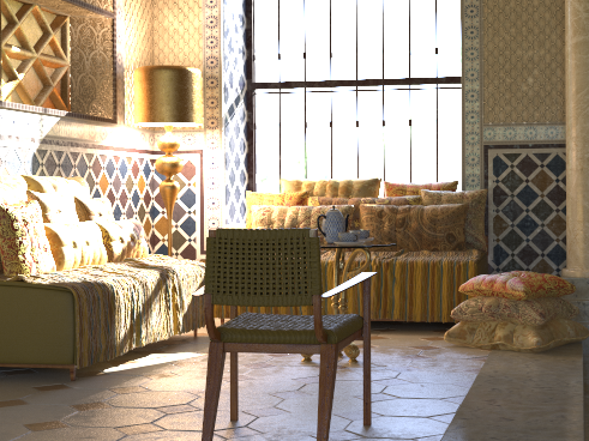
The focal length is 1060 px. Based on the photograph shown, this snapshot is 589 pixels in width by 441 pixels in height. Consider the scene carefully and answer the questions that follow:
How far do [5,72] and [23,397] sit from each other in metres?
3.80

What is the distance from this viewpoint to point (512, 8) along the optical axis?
11607 mm

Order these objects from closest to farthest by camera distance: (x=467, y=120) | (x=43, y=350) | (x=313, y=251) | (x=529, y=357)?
(x=313, y=251) < (x=43, y=350) < (x=529, y=357) < (x=467, y=120)

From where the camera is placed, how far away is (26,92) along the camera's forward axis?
34.2 feet

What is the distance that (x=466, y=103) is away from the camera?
11.8 meters

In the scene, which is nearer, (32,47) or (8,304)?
(8,304)

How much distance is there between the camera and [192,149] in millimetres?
12635

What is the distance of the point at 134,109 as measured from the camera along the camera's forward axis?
463 inches

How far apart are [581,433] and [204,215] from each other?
7.22 meters

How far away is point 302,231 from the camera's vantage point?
5.66 m

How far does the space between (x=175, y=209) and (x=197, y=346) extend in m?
3.16

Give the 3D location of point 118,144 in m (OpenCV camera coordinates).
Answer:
(-1.92, -0.84, 11.79)

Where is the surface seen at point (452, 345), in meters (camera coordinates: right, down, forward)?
(1.45, 1.15, 9.66)

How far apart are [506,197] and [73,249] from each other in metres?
4.98

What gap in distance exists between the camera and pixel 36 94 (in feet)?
35.1

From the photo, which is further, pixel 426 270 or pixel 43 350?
pixel 426 270

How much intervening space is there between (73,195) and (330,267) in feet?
8.65

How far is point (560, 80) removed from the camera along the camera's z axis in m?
11.5

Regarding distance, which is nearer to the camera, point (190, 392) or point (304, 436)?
point (304, 436)

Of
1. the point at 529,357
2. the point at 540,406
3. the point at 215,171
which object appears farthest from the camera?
the point at 215,171

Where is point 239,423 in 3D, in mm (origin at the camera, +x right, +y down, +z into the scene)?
(-330, 1230, 6478)

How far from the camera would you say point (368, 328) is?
6.33 m

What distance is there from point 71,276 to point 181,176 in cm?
431
